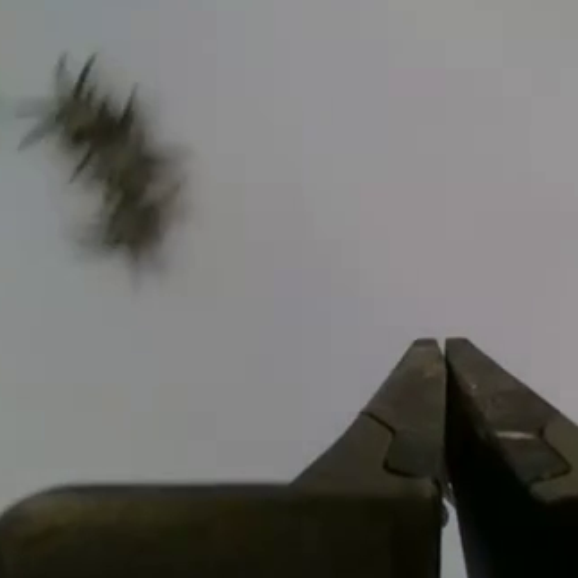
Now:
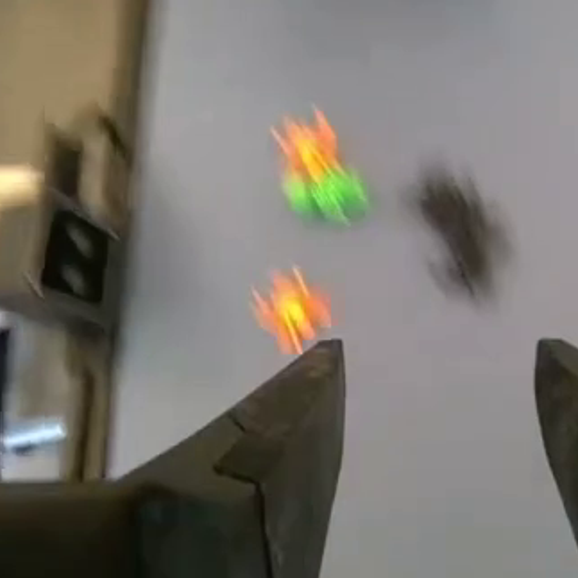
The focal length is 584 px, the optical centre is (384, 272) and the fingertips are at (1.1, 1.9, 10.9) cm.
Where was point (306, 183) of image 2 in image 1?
out of view
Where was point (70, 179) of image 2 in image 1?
out of view
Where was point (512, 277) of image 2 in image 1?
[185, 226]
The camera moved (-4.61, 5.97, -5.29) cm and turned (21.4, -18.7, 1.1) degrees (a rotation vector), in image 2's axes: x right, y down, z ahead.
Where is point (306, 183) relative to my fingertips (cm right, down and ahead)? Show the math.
In image 1: out of view, so can't triangulate
Depth by eye ≈ 25.4 cm
Right of the camera = (x − centre x) × depth ÷ focal length = (306 − 384) × 25.4 ÷ 584 = -3.4 cm
Down from the camera = (y − centre y) × depth ÷ focal length = (183 − 272) × 25.4 ÷ 584 = -3.9 cm
Offset = (right, down, depth) − fingertips = (-3.4, -3.9, 25.4) − (1.1, 1.9, 10.9) = (-4.5, -5.8, 14.5) cm
Is that point where the fingertips would close? no
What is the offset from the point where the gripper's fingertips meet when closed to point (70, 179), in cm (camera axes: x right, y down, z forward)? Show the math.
In image 1: out of view, so can't triangulate
Depth by eye ≈ 25.5 cm
Right of the camera ≈ -13.9 cm
Down from the camera ≈ -4.1 cm
Offset = (right, down, depth) − fingertips = (-13.9, -4.1, 25.5) − (1.1, 1.9, 10.9) = (-15.0, -6.0, 14.6) cm
Is that point where the fingertips would close? no
